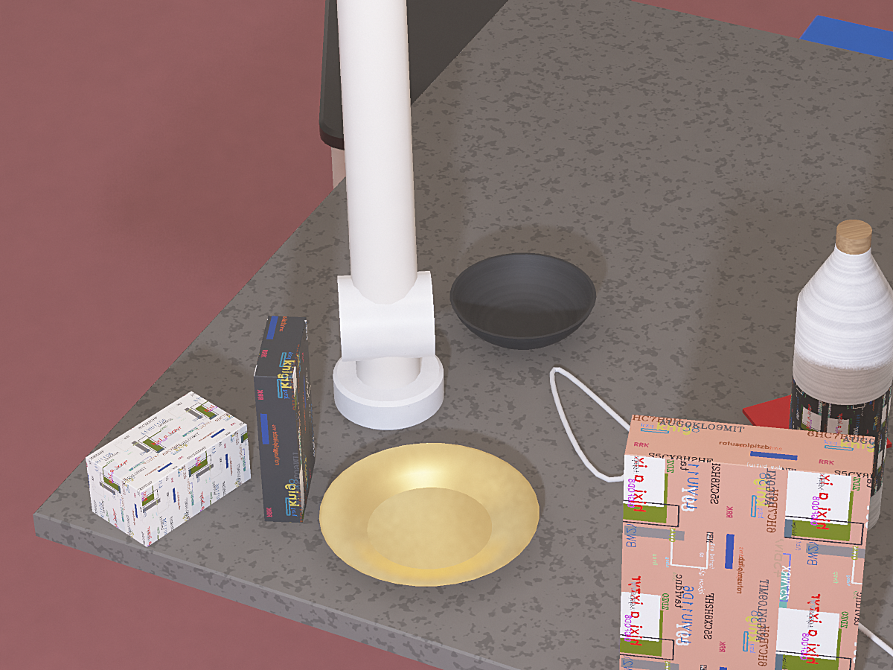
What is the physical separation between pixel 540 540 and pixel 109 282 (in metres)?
1.858

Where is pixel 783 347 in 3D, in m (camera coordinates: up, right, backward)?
(-0.012, 0.333, -2.794)

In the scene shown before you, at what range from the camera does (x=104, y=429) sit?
402.2cm

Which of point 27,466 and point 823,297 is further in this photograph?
point 27,466

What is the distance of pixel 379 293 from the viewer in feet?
8.654

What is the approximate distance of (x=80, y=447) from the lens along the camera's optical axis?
399.0 centimetres

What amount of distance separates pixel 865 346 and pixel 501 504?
38.0cm

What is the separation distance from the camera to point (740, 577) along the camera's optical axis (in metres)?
2.314

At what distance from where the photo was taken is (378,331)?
104.09 inches

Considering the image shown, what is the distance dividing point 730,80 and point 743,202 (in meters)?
0.245

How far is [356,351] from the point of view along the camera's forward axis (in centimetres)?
265.6

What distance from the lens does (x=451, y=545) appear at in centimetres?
256.0

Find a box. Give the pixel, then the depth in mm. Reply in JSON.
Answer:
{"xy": [168, 468], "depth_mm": 2558}

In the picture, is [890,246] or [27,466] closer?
[890,246]

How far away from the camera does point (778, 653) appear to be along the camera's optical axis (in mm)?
2357

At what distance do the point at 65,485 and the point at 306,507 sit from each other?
230 mm

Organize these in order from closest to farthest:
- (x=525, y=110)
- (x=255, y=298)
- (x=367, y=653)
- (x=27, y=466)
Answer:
1. (x=255, y=298)
2. (x=525, y=110)
3. (x=367, y=653)
4. (x=27, y=466)

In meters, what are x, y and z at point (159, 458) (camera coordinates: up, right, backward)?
(-0.112, -0.261, -2.570)
